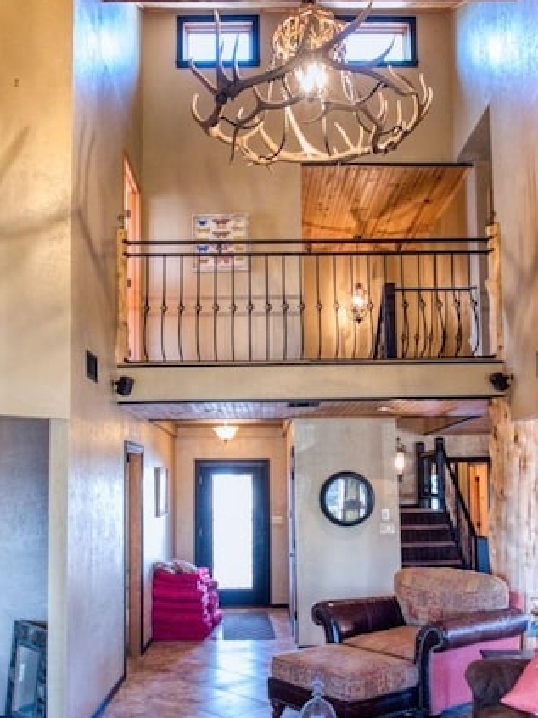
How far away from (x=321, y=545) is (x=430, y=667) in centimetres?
221

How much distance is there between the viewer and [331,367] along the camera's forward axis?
603 centimetres

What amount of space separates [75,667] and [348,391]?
9.46 feet

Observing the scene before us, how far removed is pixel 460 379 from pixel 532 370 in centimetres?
61

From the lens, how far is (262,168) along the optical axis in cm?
858

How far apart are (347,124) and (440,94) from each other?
114 cm

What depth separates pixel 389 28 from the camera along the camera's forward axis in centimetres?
916

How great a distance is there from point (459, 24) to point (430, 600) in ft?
20.8

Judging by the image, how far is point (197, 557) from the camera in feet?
32.3

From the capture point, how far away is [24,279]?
4.76 m

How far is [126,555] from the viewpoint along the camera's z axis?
6493mm

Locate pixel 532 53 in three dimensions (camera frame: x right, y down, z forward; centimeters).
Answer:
(201, -232, 596)

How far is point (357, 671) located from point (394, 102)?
6.26 m

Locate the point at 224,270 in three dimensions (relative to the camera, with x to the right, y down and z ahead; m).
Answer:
(-0.50, -0.96, 8.53)

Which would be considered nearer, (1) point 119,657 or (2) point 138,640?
(1) point 119,657

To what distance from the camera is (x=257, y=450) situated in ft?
33.0

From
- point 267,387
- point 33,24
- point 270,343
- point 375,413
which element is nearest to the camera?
point 33,24

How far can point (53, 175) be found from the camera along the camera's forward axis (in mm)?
4953

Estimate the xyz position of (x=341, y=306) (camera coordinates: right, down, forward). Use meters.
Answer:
(1.01, -0.70, 10.46)

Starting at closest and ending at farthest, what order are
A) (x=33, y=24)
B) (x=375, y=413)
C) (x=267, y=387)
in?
1. (x=33, y=24)
2. (x=267, y=387)
3. (x=375, y=413)

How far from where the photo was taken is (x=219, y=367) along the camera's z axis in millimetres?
5992

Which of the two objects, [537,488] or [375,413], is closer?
[537,488]

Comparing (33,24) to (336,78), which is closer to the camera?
(33,24)
